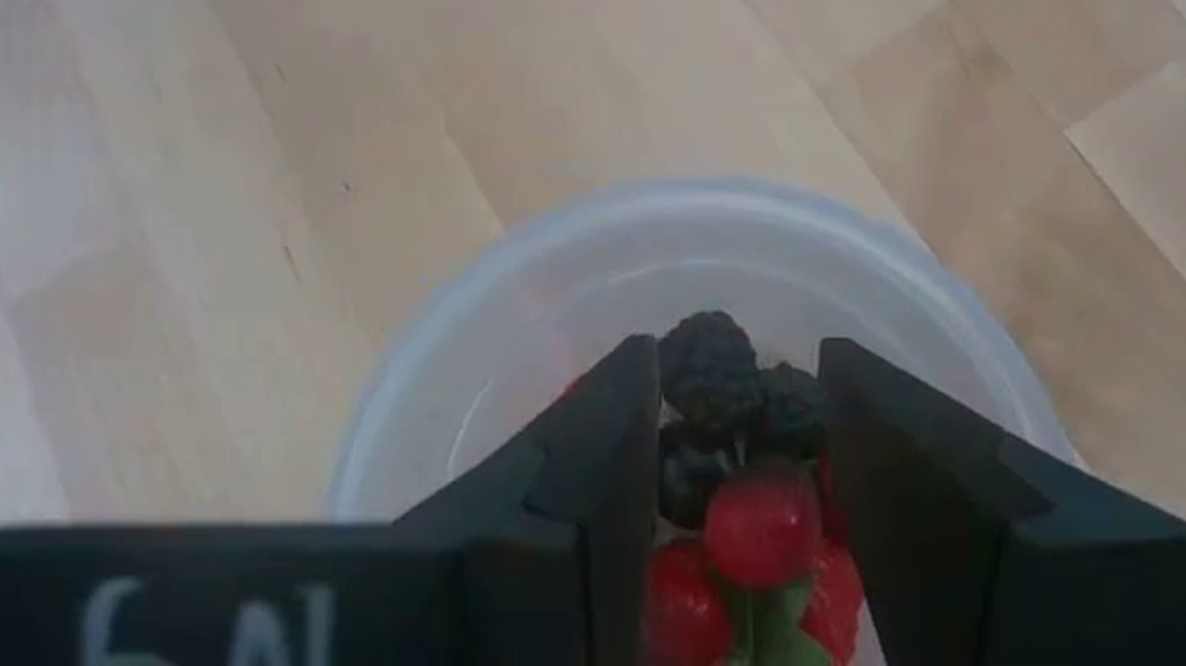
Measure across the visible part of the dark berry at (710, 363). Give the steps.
Physical size ≈ 2.5 cm
Endpoints: (710, 313), (710, 429)
Size in pixels = 429 - 313 = 116 px
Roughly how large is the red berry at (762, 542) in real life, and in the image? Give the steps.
Physical size ≈ 2.2 cm
Endpoints: (762, 468), (762, 587)
Size in pixels = 587 - 468 = 119 px
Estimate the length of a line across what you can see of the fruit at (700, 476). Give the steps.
Physical size ≈ 1.9 cm
Endpoints: (700, 432), (700, 528)
Size in pixels = 528 - 432 = 96 px
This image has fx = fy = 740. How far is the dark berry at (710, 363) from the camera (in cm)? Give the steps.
Depth = focal length * physical size / size in pixels = 740 * 2.5 / 116 = 15.9 cm
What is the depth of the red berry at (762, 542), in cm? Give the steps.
Depth = focal length * physical size / size in pixels = 740 * 2.2 / 119 = 13.7 cm
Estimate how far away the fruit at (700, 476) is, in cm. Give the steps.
Depth = focal length * physical size / size in pixels = 740 * 1.9 / 96 = 14.6 cm
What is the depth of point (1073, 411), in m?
0.177
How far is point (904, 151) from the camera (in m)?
0.199
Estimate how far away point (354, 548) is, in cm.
3.4
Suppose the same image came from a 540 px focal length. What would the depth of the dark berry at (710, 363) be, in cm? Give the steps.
Depth = focal length * physical size / size in pixels = 540 * 2.5 / 116 = 11.6 cm
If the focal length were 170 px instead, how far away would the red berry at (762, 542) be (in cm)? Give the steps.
Depth = focal length * physical size / size in pixels = 170 * 2.2 / 119 = 3.1 cm
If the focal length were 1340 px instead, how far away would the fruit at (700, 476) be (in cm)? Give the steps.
Depth = focal length * physical size / size in pixels = 1340 * 1.9 / 96 = 26.5 cm
